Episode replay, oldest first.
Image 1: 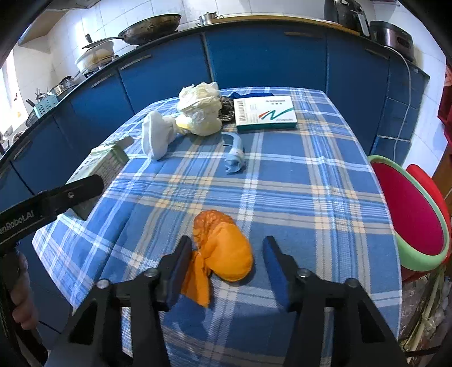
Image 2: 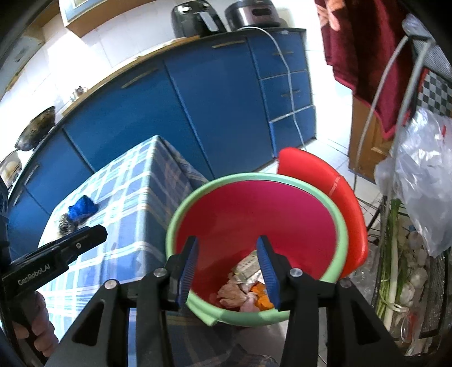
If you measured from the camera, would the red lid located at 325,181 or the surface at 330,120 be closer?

Comparing the red lid located at 325,181 and the surface at 330,120, the smaller distance from the camera belongs to the red lid located at 325,181.

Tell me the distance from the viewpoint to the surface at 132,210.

The surface at 132,210 is at a depth of 23.3 cm.

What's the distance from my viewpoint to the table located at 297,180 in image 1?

The table located at 297,180 in image 1 lies at roughly 16.6 cm from the camera.

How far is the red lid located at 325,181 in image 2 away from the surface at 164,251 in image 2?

Measured point to point, the red lid located at 325,181 in image 2 and the surface at 164,251 in image 2 are 27.9 cm apart.

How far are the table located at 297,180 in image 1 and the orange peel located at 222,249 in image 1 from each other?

The actual distance between the table located at 297,180 in image 1 and the orange peel located at 222,249 in image 1 is close to 10.7 cm.

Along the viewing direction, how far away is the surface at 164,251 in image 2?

Looking through the camera, the surface at 164,251 in image 2 is about 22.3 cm away.

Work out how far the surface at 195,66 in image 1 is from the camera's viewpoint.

From the look of it, the surface at 195,66 in image 1 is 51.5 cm from the camera.

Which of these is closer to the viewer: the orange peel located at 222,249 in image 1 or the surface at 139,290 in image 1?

When the orange peel located at 222,249 in image 1 and the surface at 139,290 in image 1 are compared by distance to the camera, the closer is the surface at 139,290 in image 1.

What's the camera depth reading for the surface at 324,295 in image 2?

The z-distance from the camera to the surface at 324,295 in image 2 is 6.1 cm.

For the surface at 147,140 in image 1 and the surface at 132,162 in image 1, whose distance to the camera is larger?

Comparing how far the surface at 147,140 in image 1 and the surface at 132,162 in image 1 are from the camera, the farther is the surface at 132,162 in image 1.

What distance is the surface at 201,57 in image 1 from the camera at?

The range from the camera to the surface at 201,57 in image 1 is 48.7 cm.

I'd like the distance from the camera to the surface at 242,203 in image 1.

The depth of the surface at 242,203 in image 1 is 15.9 cm.

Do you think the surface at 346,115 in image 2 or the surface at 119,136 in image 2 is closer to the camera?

Comparing how far the surface at 346,115 in image 2 and the surface at 119,136 in image 2 are from the camera, the nearer is the surface at 119,136 in image 2.

